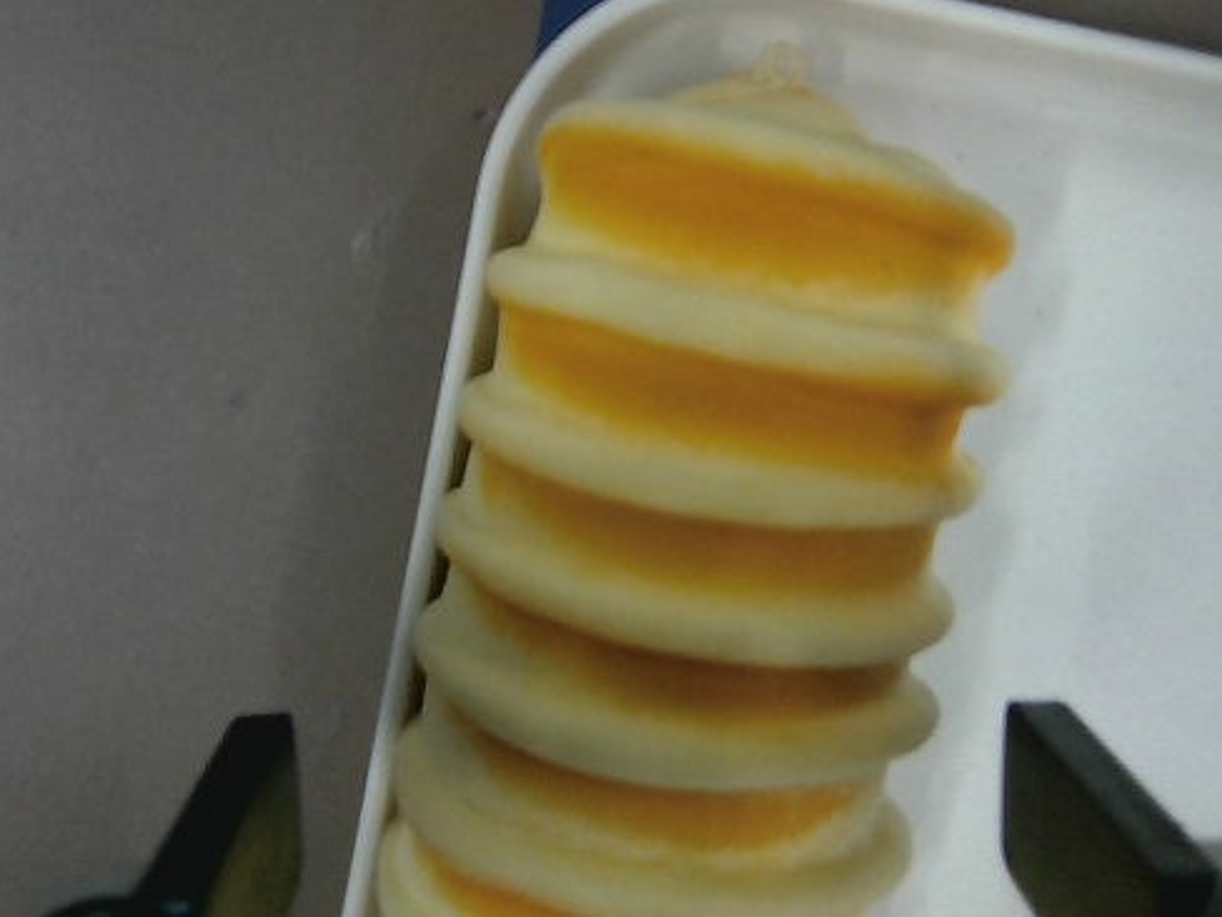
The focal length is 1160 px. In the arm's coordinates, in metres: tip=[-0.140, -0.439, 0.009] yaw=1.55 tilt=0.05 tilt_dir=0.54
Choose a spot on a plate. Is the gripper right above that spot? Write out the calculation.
Plate: at (1148, 564)
Where the gripper would land: (644, 743)
Error right in the picture ≈ 0.078 m
Error up in the picture ≈ 0.018 m
Picture right, in the arm's axes = (cos(yaw), sin(yaw)) = (cos(1.55), sin(1.55)) = (0.021, 1.000)
Picture up, in the arm's axes = (-sin(yaw), cos(yaw)) = (-1.000, 0.021)
Move = error right * picture right + error up * picture up = 0.078 * (0.021, 1.000) + 0.018 * (-1.000, 0.021) = (-0.016, 0.078) m
Goal = tip + move = (-0.140, -0.439) + (-0.016, 0.078) = (-0.156, -0.361) m
Distance to move = sqrt((-0.016)^2 + 0.078^2) = 0.080 m
Lined up (within 0.02 m)? 0.080 >= 0.02, so no
